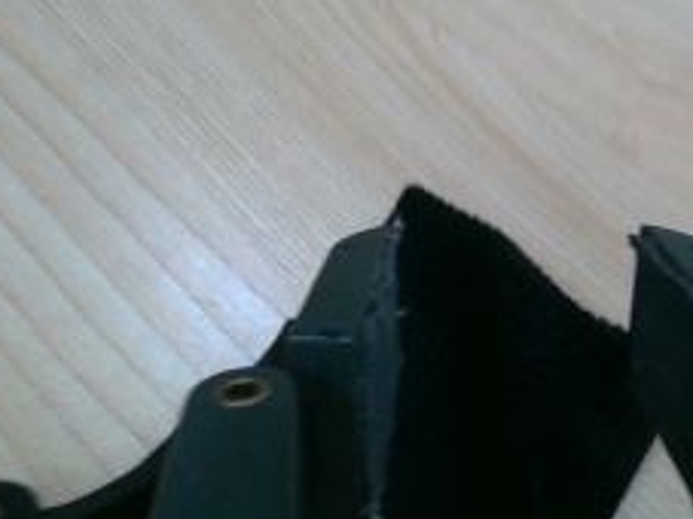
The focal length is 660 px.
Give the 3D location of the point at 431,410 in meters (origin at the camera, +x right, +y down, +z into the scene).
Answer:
(0.017, 0.029, 0.129)

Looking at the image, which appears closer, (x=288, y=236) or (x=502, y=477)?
(x=502, y=477)

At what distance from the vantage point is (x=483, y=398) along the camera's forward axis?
12.6cm

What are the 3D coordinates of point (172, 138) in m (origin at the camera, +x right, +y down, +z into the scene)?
(-0.045, -0.032, 0.187)

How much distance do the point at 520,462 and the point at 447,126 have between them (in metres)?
0.103

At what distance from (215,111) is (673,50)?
0.148 m

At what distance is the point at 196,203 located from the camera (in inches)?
6.89

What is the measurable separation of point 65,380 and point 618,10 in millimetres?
200

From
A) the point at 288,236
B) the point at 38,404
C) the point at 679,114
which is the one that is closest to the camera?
the point at 38,404

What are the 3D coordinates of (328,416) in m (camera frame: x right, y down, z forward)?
(-0.002, 0.017, 0.074)

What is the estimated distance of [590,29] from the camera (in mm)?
211

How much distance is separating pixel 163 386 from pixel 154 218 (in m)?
0.045

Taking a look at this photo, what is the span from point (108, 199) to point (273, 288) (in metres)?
0.049

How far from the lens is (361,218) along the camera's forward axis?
17.1 cm

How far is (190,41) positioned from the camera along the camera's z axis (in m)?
0.207

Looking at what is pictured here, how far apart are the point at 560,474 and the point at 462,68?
0.129 meters

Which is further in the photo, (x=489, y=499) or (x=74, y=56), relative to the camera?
(x=74, y=56)

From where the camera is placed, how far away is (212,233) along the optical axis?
170mm

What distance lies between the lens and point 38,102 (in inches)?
7.66

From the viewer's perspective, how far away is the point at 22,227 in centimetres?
17.3

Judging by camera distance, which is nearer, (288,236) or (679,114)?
(288,236)

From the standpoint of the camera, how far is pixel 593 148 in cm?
18.3

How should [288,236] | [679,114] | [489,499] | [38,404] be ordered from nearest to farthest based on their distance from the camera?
[489,499], [38,404], [288,236], [679,114]
